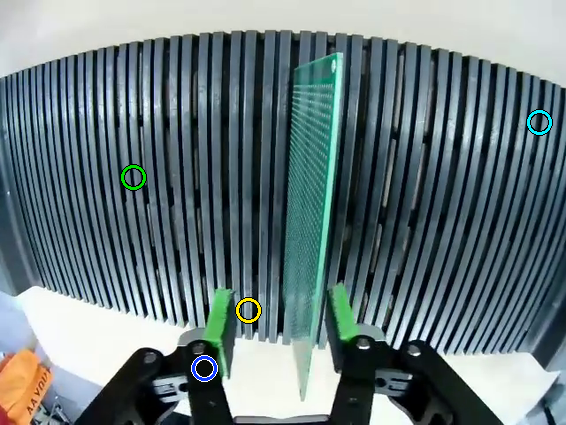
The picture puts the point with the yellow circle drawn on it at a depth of 188 mm.
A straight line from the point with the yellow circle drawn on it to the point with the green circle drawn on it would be 103 mm long.
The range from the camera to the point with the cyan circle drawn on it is 121 mm.
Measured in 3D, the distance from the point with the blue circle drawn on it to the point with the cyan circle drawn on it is 186 mm.
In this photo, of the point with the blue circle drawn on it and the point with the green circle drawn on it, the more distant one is the point with the green circle drawn on it.
